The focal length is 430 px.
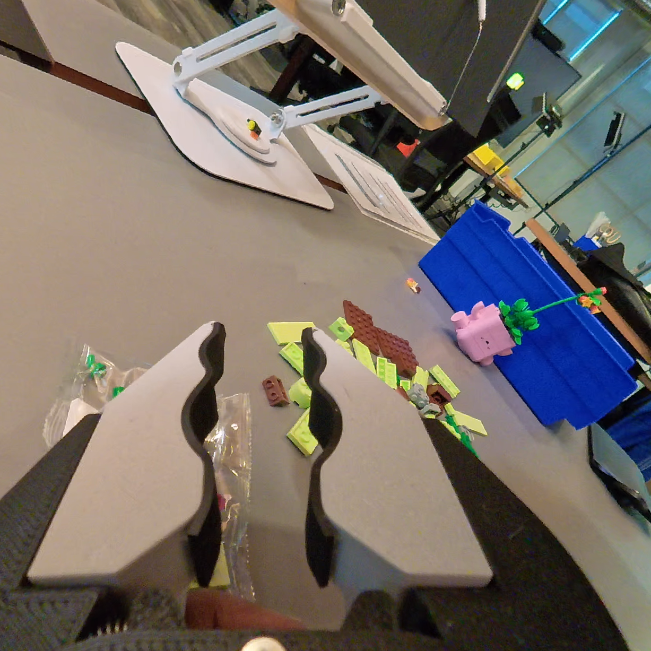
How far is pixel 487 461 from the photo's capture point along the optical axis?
379 mm

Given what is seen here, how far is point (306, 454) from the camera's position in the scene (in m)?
0.218

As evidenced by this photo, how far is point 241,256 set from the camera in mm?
308

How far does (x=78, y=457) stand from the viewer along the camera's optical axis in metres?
0.075

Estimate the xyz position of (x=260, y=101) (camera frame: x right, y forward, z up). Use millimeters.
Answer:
(-94, 603, 293)

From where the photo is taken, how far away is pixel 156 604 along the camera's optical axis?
5.2cm

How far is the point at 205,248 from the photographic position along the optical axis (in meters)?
0.282

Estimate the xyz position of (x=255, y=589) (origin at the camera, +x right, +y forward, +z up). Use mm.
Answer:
(-28, 153, -103)

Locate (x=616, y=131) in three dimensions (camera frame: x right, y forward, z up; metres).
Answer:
(2.659, 4.686, 1.756)

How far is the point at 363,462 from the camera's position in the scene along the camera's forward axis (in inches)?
3.23

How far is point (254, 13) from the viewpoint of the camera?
15.264ft

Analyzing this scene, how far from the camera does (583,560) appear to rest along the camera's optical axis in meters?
0.385
